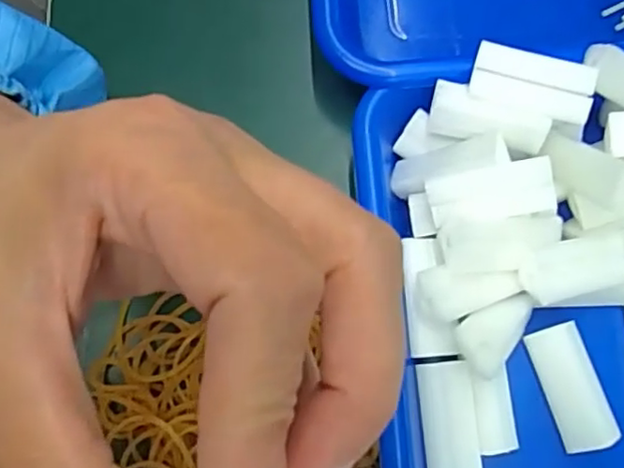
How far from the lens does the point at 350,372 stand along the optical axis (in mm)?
111

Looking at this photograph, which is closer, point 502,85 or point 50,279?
point 50,279

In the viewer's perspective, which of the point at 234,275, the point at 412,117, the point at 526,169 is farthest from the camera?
the point at 412,117

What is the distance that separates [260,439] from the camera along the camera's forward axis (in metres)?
0.10

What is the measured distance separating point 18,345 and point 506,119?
0.18 metres

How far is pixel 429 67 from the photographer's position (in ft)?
0.81

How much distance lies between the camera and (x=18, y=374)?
0.12 metres

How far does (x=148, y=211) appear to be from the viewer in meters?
0.11

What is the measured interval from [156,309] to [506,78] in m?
0.17

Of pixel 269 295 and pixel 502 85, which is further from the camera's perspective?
pixel 502 85

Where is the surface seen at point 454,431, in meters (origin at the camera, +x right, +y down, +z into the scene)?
(0.053, 0.072, 0.228)

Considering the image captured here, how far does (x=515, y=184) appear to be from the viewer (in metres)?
0.22

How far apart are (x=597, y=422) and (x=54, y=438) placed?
7.40 inches

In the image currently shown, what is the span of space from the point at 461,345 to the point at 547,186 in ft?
0.21

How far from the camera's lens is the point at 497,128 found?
23.4 cm

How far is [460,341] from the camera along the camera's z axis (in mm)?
212

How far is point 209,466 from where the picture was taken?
96mm

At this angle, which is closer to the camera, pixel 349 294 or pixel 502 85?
pixel 349 294

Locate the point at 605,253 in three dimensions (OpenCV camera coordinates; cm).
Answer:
(10.9, 0.7, 22.4)

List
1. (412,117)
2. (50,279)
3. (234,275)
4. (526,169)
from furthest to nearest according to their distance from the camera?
(412,117) > (526,169) > (50,279) > (234,275)

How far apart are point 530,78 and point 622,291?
3.51 inches

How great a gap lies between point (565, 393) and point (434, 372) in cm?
5.1

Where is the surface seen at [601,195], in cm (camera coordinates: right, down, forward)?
(10.6, -1.4, 22.1)
